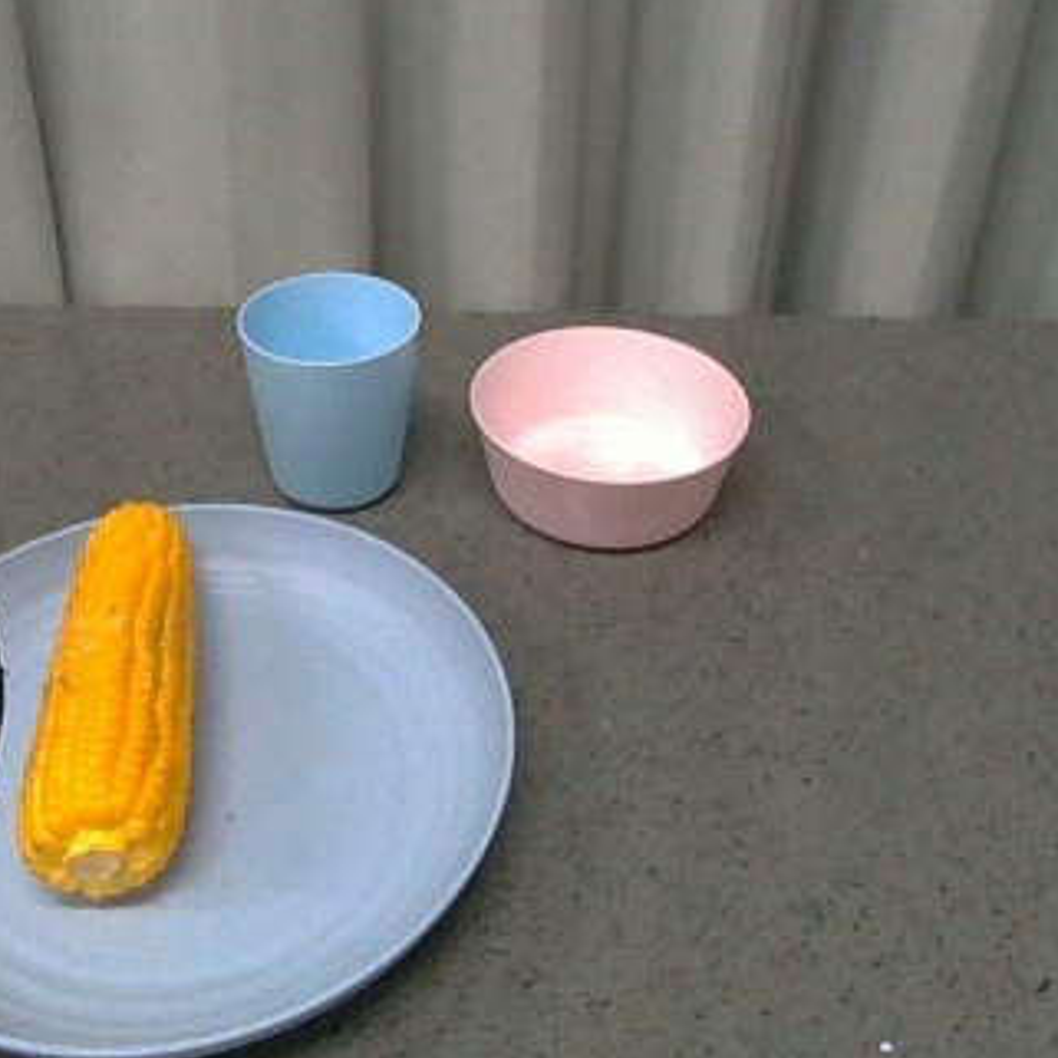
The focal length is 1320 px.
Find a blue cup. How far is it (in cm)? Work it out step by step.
Pixel: (327, 337)
Opposite edges: (252, 392), (410, 392)
Size in the image = 410 − 252 = 158 px
Real size ≈ 6.5 cm
Depth = focal length × real size / size in the image = 1320 × 6.5 / 158 = 54.3 cm
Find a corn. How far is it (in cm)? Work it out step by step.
Pixel: (110, 776)
Opposite edges: (47, 689), (194, 712)
Size in the image = √((194 − 47)² + (712 − 689)²) = 149 px
Real size ≈ 4.6 cm
Depth = focal length × real size / size in the image = 1320 × 4.6 / 149 = 40.8 cm
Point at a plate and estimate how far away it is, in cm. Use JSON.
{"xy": [357, 716], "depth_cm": 46.1}
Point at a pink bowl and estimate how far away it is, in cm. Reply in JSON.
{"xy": [614, 430], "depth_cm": 61.3}
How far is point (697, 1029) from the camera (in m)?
0.365
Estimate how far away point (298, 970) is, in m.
0.374
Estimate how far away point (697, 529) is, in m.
0.558
